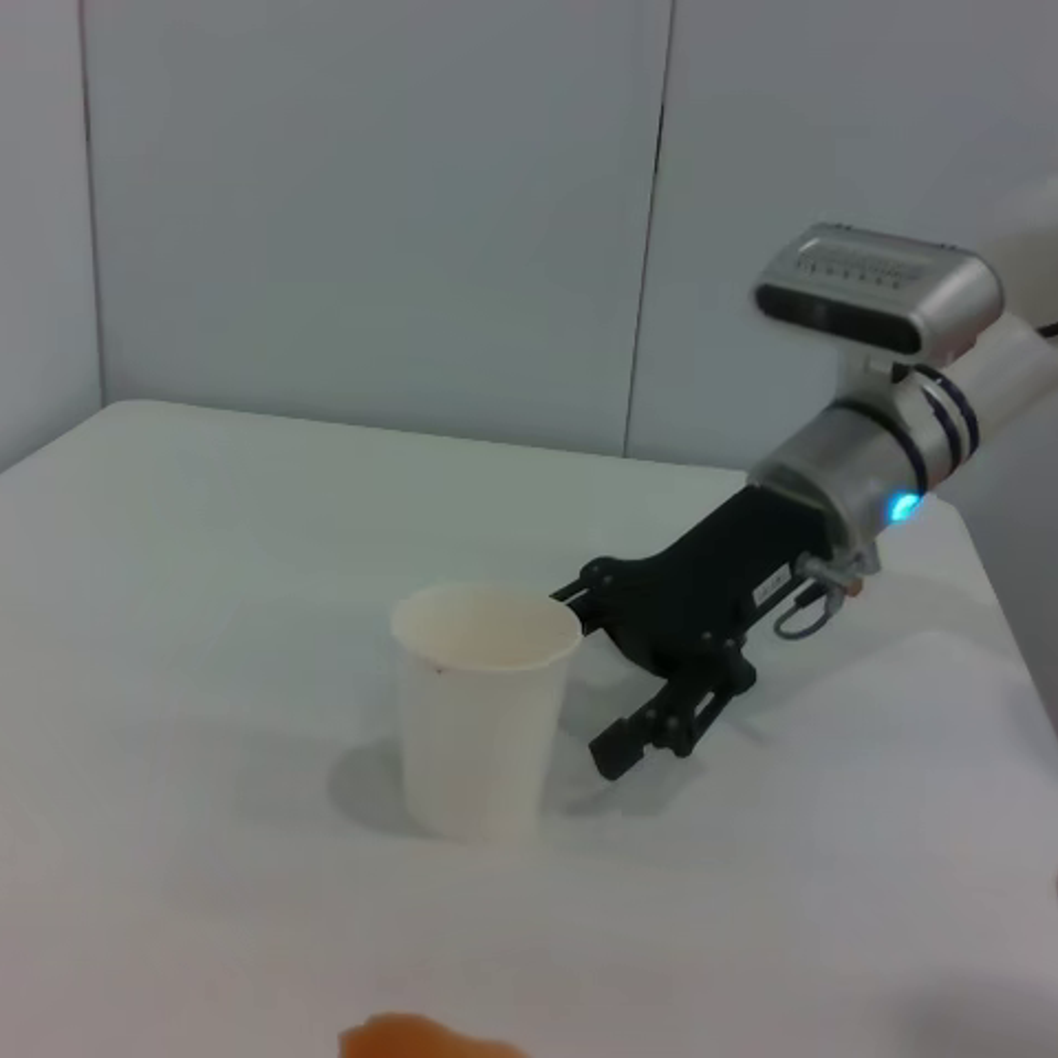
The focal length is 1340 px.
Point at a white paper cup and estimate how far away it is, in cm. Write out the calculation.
Position in the image: (455, 737)
Edges: (487, 585), (487, 840)
Size in pixels = 840 - 585 = 255 px
Real size ≈ 9.6 cm
Distance = focal length × real size / size in pixels = 1340 × 9.6 / 255 = 50.4 cm
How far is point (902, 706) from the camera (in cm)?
63.2
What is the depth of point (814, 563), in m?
0.53
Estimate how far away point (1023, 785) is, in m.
0.57
